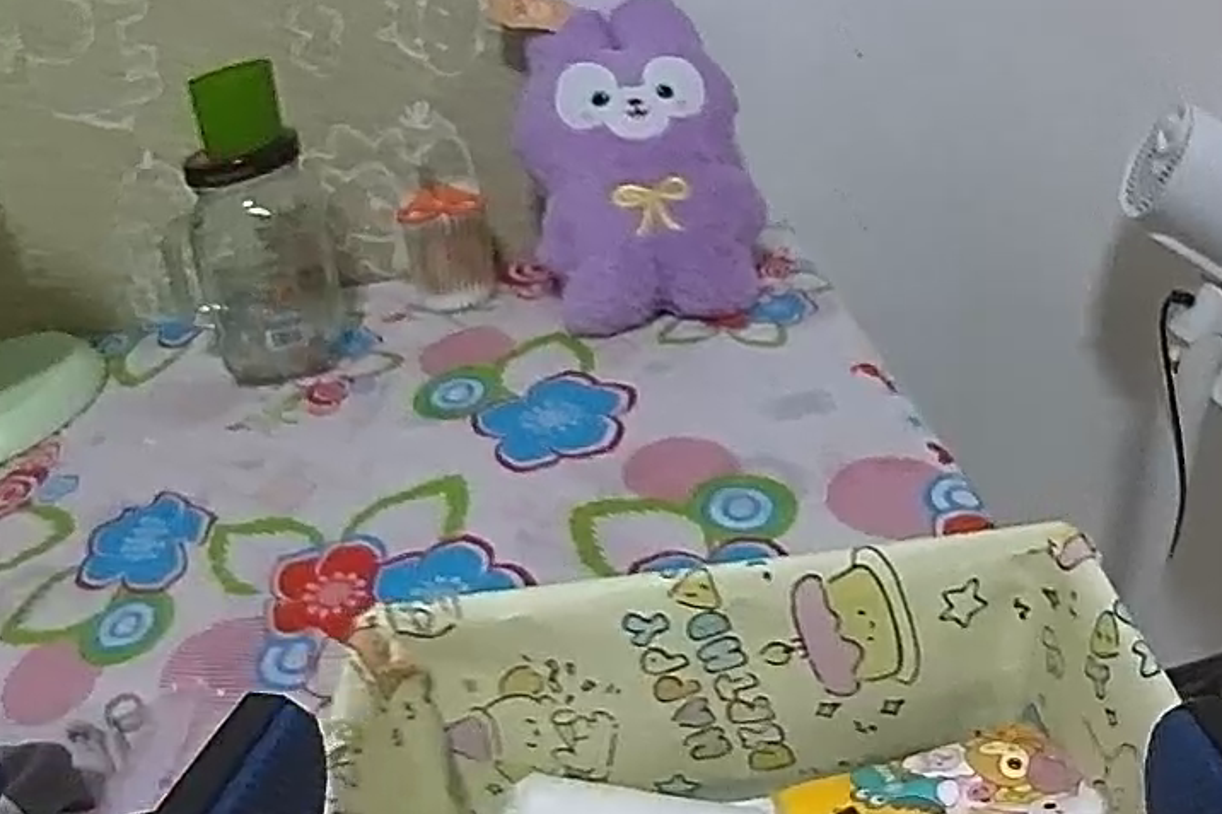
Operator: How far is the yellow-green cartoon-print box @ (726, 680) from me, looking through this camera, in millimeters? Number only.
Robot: 278
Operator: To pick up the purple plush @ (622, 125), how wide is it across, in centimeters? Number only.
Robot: 12.0
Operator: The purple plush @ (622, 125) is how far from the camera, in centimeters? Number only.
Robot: 60.0
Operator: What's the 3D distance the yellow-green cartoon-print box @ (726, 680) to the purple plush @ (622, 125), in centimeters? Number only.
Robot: 40.7
